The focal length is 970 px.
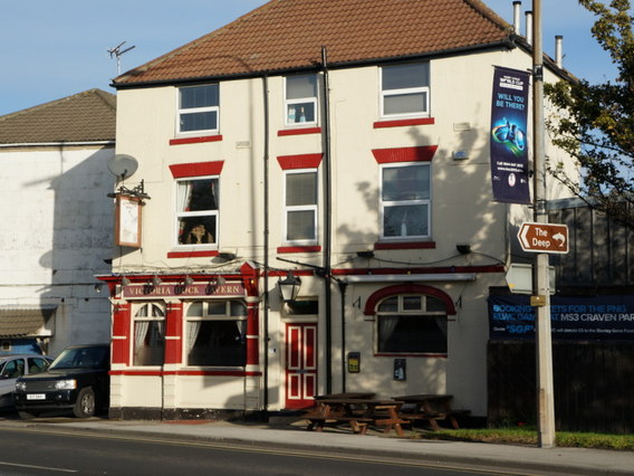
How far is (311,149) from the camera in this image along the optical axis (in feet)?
75.3

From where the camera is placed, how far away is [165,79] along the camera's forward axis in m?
24.3

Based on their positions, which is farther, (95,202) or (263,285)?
(95,202)

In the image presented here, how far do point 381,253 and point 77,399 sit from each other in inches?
322

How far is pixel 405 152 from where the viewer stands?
2193cm

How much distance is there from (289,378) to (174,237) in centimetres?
456

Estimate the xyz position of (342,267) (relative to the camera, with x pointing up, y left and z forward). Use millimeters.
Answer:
(-682, -579, 22388)

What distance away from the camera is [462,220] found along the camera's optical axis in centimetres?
2130

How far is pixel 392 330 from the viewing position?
21946mm

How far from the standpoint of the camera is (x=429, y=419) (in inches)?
781

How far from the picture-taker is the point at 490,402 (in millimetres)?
19484

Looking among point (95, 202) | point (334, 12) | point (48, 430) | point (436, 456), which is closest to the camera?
point (436, 456)

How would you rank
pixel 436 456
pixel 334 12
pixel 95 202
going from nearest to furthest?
pixel 436 456 → pixel 334 12 → pixel 95 202

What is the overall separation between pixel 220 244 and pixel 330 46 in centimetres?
547

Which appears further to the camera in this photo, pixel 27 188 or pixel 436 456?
pixel 27 188

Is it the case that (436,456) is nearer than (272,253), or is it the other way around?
(436,456)

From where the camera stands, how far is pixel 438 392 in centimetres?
2121

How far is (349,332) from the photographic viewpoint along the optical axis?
22231 millimetres

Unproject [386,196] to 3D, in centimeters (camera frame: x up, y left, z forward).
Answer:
(96, -160, 2226)

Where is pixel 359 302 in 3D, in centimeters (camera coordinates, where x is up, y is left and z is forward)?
(-147, -98, 2218)

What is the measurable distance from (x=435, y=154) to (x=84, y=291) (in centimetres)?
1341

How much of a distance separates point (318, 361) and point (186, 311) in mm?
3648

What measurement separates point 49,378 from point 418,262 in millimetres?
9167
